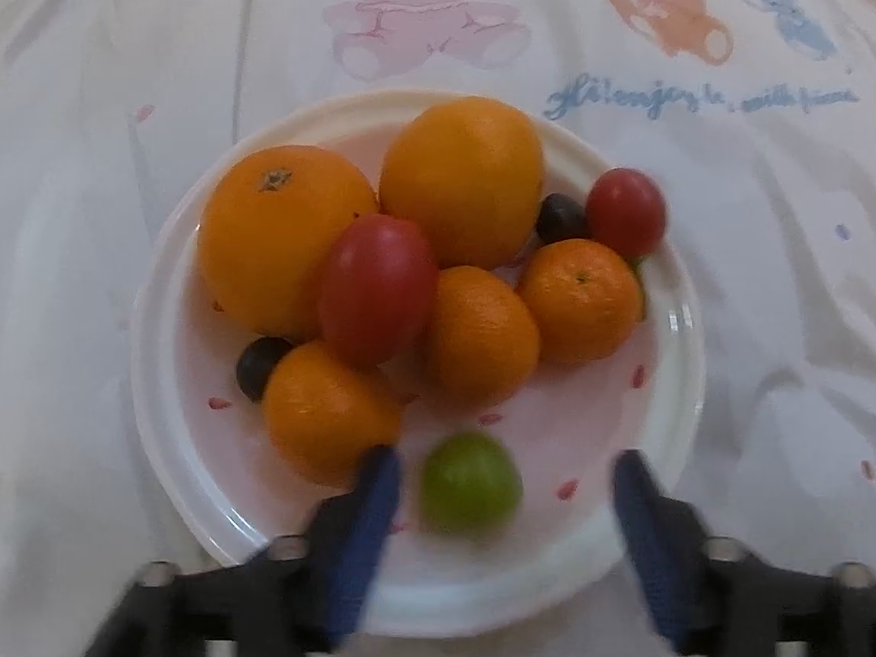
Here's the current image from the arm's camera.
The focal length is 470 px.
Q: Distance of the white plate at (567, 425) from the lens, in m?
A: approximately 0.163 meters
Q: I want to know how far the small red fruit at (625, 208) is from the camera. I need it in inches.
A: approximately 6.1 inches
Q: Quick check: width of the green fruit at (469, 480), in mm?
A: approximately 29 millimeters
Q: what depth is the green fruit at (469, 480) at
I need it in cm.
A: approximately 12.9 centimeters
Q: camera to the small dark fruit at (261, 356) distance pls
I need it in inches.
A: approximately 5.3 inches
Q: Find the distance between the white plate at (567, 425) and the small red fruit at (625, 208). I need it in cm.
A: approximately 7.9 centimeters
